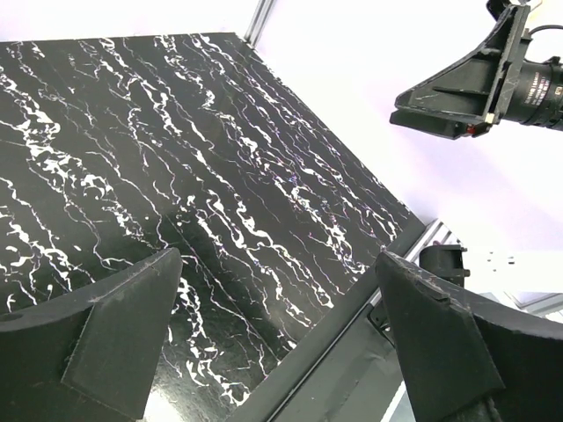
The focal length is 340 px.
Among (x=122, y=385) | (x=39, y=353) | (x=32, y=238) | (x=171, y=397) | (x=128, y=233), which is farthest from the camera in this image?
(x=128, y=233)

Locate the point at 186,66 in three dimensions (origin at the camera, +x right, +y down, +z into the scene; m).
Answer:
(-0.216, -0.333, 0.768)

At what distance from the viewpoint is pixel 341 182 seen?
30.75 inches

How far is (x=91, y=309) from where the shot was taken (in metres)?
0.081

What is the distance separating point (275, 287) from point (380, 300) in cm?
21.1

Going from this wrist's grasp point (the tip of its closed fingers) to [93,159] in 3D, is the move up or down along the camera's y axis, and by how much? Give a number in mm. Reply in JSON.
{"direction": "up", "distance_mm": 105}

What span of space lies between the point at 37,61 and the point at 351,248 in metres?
0.659

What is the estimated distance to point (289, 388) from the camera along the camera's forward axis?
18.60 inches

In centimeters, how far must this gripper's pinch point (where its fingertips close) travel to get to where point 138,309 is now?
6.2

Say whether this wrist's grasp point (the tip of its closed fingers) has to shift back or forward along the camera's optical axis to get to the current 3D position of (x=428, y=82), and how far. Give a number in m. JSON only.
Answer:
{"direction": "forward", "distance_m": 0.172}

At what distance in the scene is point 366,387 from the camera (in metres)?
0.518

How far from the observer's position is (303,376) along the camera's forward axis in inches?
19.27

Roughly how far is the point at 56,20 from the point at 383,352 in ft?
2.696

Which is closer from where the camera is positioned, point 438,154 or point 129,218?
point 129,218

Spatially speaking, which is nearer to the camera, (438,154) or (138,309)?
(138,309)

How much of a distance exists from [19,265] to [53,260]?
0.034 metres

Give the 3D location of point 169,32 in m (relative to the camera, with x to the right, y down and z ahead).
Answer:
(-0.269, -0.430, 0.805)

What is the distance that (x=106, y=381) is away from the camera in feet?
0.288

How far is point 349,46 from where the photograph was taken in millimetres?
842

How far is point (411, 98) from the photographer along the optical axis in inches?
12.87

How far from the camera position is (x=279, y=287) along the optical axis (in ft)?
1.816

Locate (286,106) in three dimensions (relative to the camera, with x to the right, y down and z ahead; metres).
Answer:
(0.009, -0.268, 0.853)

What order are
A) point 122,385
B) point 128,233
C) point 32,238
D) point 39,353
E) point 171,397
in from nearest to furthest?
point 39,353, point 122,385, point 171,397, point 32,238, point 128,233

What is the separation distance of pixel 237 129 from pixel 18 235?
0.431 meters

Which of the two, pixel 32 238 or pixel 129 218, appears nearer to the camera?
pixel 32 238

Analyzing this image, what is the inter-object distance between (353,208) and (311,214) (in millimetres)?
116

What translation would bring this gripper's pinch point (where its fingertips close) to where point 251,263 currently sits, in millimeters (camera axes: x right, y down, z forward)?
(-49, 60, 406)
